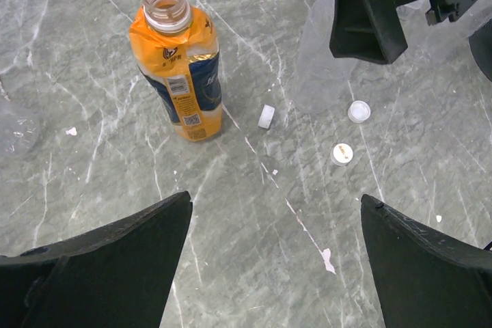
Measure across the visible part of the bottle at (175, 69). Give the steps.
Physical span ≈ 6.1 cm
Edge pixels: (142, 72), (217, 67)
Span in the image = √((217 - 142)² + (72 - 67)²) = 75 px
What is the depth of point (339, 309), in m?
0.37
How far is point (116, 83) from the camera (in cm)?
39.1
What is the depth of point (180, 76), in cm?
24.9
